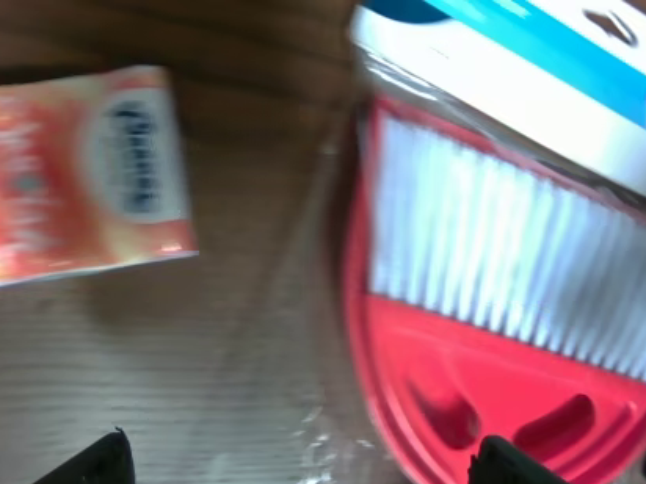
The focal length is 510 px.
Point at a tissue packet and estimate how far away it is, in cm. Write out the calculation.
Position in the image: (25, 179)
Edge pixels: (11, 87), (44, 278)
Size in pixels = √((44 − 11)² + (278 − 87)²) = 194 px
True size ≈ 5.0 cm
Distance = focal length × true size ÷ size in pixels = 510 × 5.0 ÷ 194 = 13.1 cm
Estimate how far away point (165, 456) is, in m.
0.174
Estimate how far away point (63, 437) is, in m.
0.166
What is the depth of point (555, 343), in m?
0.192
